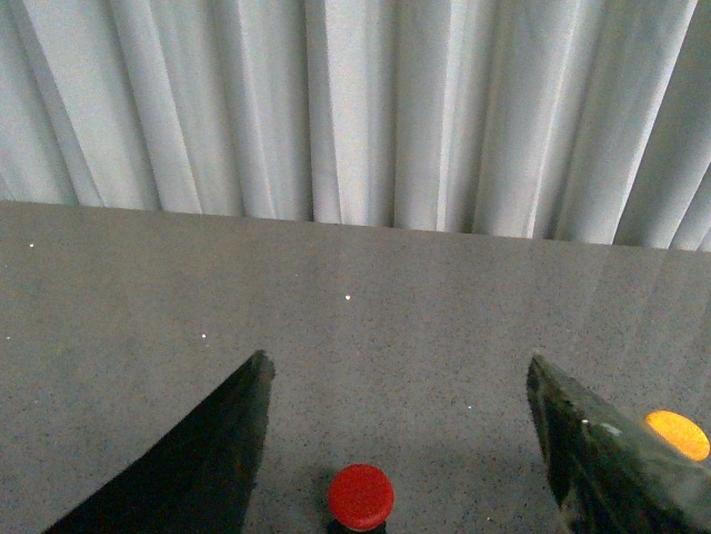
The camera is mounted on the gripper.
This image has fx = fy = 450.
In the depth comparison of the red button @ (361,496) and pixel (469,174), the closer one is the red button @ (361,496).
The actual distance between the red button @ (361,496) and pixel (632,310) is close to 440 mm.
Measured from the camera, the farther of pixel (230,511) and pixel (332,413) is pixel (332,413).
